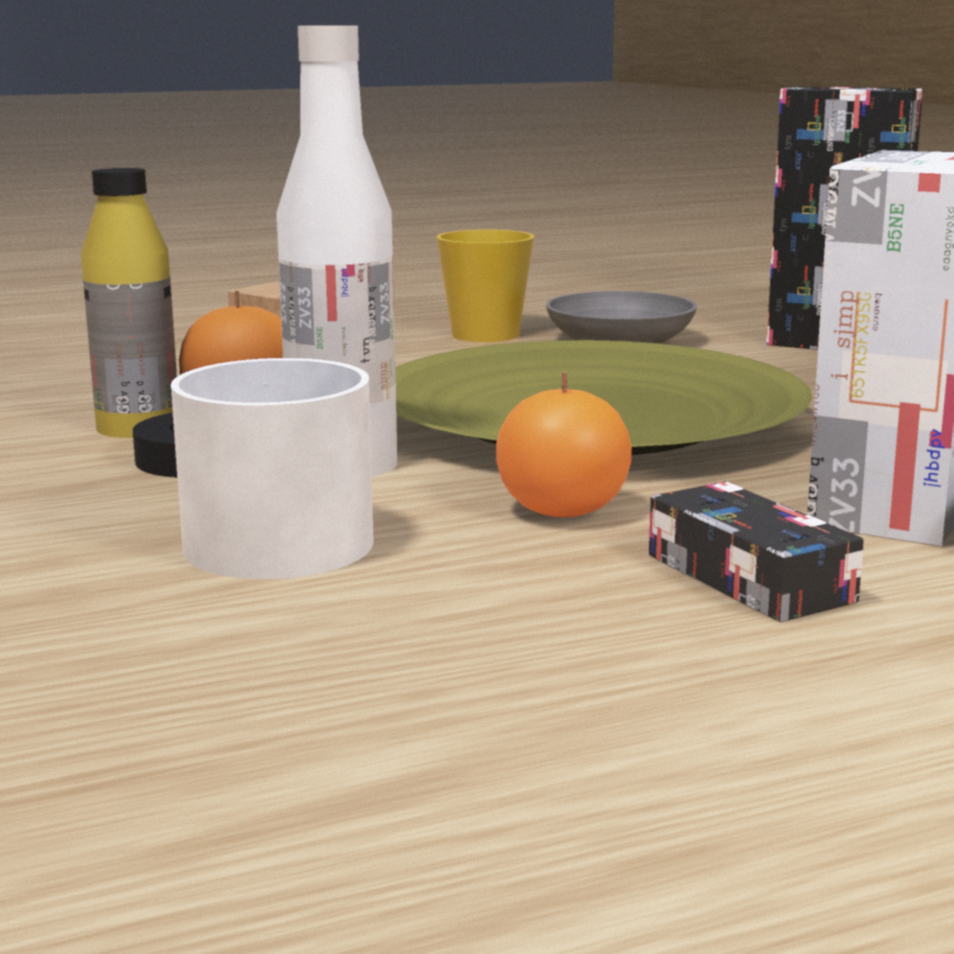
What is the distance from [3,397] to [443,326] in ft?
1.177

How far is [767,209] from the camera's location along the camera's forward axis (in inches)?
73.25

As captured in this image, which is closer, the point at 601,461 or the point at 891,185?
the point at 891,185

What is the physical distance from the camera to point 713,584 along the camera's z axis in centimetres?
62.2

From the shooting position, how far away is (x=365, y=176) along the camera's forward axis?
2.431ft

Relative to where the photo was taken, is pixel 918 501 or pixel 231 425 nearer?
pixel 231 425

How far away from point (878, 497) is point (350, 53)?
13.32 inches

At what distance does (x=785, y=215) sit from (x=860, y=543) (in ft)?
1.668

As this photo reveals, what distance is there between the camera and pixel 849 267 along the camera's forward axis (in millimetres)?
656

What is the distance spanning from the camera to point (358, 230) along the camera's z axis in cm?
73.7

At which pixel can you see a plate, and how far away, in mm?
(611, 372), 969 mm

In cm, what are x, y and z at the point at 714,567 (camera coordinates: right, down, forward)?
(10.1, 3.8, 61.9)

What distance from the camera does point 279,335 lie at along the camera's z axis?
867mm

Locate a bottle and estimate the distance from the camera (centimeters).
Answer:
(339, 236), 73.5 centimeters

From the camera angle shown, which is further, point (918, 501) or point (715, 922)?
point (918, 501)

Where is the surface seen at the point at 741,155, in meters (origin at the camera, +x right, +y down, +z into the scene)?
(0.471, -0.572, 2.586)

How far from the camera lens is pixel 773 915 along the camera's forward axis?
0.396 metres

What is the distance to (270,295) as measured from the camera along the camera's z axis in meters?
1.024

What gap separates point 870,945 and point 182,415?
373 millimetres
